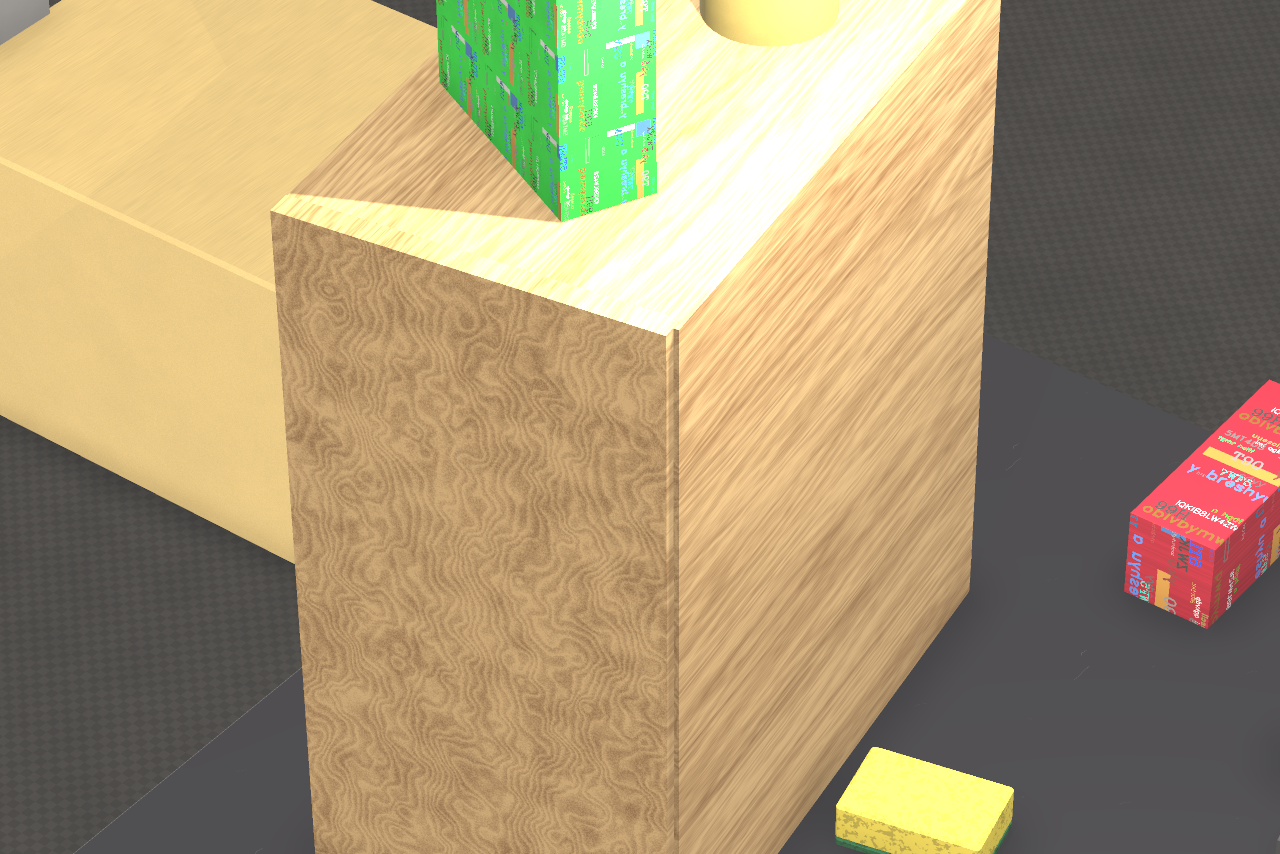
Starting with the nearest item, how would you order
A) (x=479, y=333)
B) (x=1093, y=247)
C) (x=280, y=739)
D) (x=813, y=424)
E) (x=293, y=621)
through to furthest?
(x=479, y=333)
(x=813, y=424)
(x=280, y=739)
(x=293, y=621)
(x=1093, y=247)

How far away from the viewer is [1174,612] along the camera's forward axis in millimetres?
3144

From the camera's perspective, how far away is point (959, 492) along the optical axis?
10.107ft

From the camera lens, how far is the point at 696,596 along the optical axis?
8.795 feet

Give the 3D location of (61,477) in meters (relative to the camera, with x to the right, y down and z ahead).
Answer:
(-0.552, 0.048, 4.243)

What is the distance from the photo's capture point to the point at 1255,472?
3.15m

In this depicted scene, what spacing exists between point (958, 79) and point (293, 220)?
0.47 meters

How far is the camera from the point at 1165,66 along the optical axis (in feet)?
15.70

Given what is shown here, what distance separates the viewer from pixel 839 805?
294.3 centimetres

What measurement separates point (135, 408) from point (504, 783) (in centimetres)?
142.5

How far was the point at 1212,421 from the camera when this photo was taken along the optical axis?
4301mm

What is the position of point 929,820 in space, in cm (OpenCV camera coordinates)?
(19.1, 26.0, 293.1)

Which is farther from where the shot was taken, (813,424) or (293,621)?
(293,621)

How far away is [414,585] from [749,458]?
228mm

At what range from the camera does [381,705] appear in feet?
9.29

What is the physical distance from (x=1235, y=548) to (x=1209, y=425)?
118.9 cm

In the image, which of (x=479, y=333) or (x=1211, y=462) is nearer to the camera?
(x=479, y=333)
